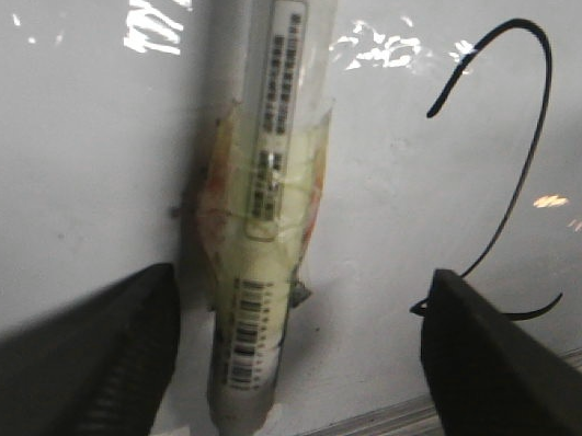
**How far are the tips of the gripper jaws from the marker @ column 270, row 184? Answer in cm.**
3.3cm.

